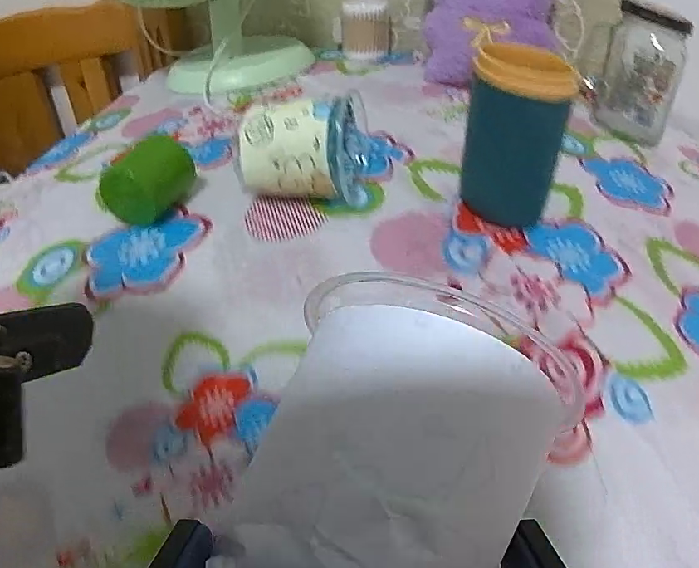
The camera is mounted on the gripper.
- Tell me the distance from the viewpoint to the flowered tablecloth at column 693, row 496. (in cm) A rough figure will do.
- The camera is 18 centimetres from the flowered tablecloth at column 693, row 496.
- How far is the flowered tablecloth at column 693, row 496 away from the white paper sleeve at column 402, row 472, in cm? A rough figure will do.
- Just about 18 centimetres.
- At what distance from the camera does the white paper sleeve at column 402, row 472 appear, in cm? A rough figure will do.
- Its depth is about 9 centimetres.
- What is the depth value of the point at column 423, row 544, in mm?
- Around 80 millimetres.
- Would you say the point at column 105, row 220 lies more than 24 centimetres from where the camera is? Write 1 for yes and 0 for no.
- 1
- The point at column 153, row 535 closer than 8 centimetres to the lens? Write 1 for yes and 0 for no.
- 0
